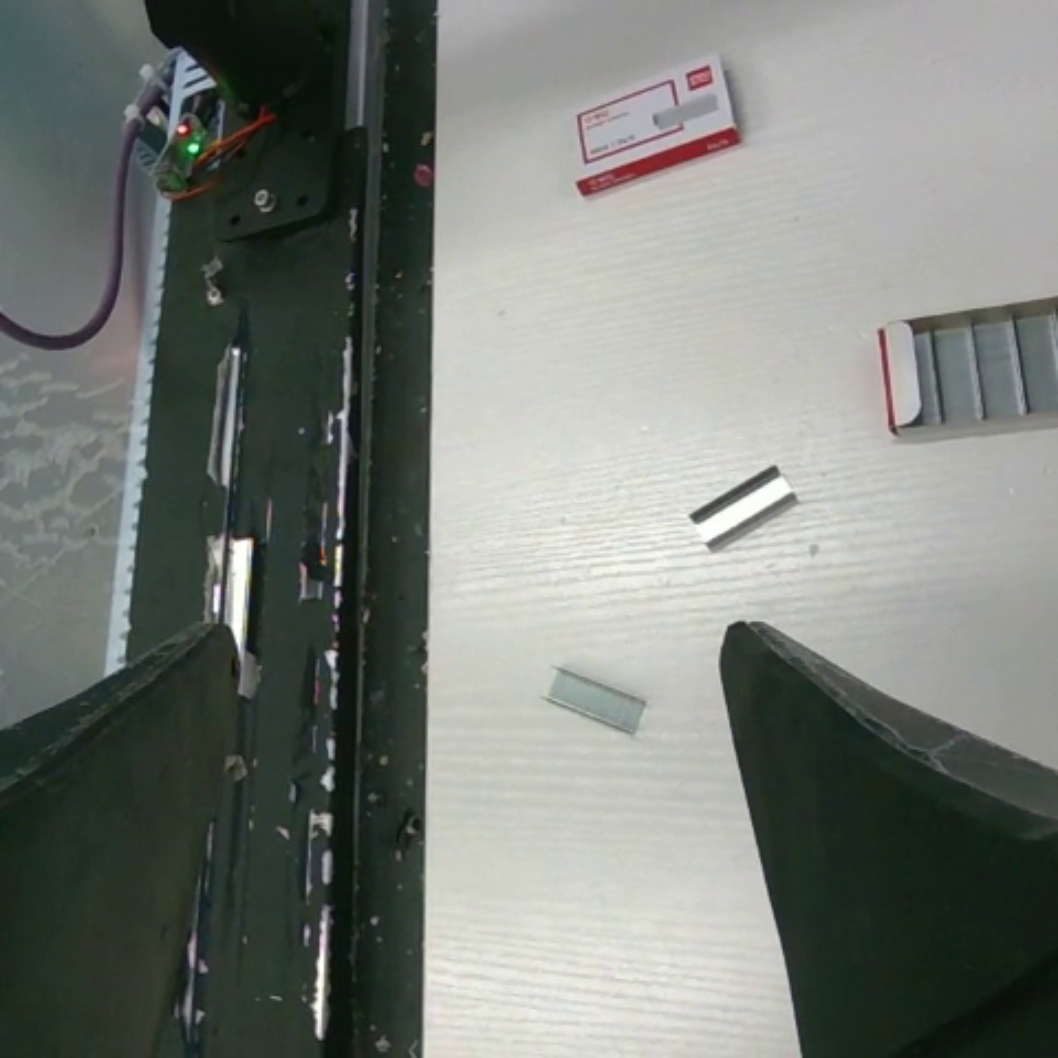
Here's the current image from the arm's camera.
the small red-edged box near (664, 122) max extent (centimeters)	6.3
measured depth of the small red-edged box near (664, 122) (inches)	15.3
